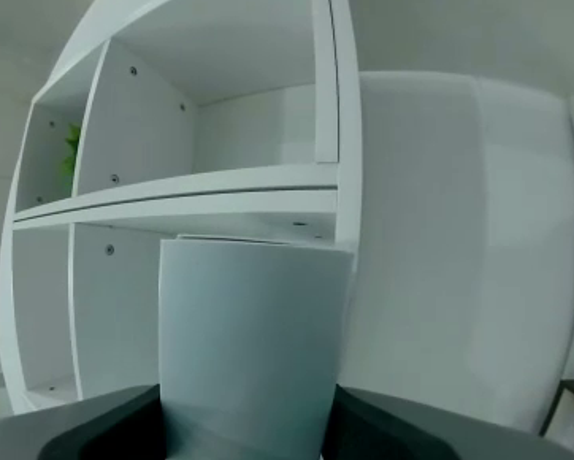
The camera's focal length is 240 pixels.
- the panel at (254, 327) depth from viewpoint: 6.8 cm
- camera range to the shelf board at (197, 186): 18.6 cm
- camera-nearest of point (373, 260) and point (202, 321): Point (202, 321)
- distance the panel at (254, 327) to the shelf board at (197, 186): 14.9 cm
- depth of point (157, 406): 6.1 cm
